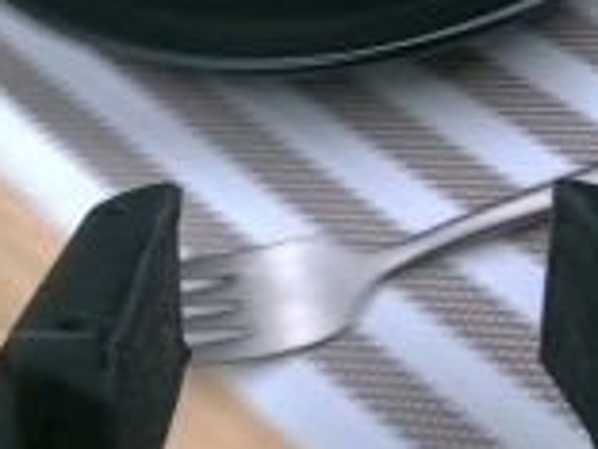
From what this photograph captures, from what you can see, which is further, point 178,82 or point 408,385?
point 178,82

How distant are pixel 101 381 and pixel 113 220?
24mm

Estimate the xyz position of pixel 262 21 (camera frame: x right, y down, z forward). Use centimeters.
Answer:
(-0.8, -4.5, 18.1)

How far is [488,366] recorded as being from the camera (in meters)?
0.17

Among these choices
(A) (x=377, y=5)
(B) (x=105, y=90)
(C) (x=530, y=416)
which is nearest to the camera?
(C) (x=530, y=416)

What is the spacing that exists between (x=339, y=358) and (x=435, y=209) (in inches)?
1.50

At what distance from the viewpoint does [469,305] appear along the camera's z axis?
171 mm

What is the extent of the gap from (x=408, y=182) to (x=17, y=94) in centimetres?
9.9

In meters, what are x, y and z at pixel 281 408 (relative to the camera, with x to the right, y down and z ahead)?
(-0.003, 0.037, 0.168)

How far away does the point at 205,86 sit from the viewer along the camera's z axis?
0.20 meters

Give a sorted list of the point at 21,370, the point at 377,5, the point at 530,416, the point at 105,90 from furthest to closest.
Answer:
the point at 105,90, the point at 377,5, the point at 530,416, the point at 21,370

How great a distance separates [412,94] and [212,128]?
0.154 feet

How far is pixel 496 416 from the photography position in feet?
0.53

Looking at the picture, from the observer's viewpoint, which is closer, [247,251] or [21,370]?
[21,370]

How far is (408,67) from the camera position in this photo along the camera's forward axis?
19.3 cm

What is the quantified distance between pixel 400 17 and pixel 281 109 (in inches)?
1.43

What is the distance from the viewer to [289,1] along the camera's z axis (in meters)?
0.19

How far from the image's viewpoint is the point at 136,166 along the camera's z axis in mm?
193

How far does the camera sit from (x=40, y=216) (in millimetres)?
192

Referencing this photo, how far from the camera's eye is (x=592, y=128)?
18.1cm

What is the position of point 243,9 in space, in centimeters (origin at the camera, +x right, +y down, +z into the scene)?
(-1.3, -4.9, 18.6)
